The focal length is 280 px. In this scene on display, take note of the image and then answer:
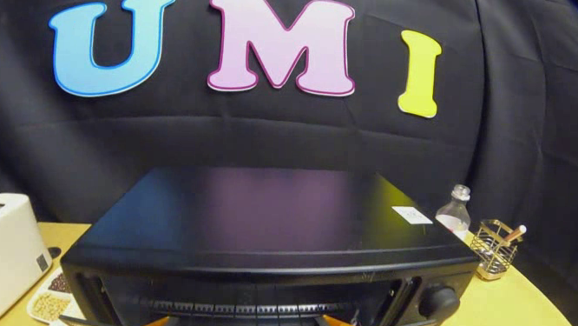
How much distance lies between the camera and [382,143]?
2.524 ft

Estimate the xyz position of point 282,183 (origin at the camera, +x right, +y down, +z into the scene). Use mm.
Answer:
(-8, 29, 344)

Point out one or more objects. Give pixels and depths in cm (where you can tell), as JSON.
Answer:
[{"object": "clear bottle", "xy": [455, 210]}, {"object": "black toaster oven", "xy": [272, 253], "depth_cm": 18.9}, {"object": "wire basket", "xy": [495, 247]}, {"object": "round black knob", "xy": [439, 300], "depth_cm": 19.4}]

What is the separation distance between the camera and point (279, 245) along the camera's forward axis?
0.20m

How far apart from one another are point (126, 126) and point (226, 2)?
429 mm

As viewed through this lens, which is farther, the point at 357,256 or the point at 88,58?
the point at 88,58

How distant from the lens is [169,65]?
23.18 inches

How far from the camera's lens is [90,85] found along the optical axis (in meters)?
0.54

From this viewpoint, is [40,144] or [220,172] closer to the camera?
[220,172]

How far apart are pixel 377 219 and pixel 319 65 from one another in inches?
21.22

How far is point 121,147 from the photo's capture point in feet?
1.96

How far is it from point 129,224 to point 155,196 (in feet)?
0.23

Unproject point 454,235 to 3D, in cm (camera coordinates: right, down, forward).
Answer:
(16.5, 7.1, 23.7)

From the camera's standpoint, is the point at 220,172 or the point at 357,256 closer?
the point at 357,256

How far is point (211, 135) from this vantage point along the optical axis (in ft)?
2.13

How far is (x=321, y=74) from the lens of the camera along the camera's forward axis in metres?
0.68

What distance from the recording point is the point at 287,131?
0.69m

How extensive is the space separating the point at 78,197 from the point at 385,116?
0.86 meters
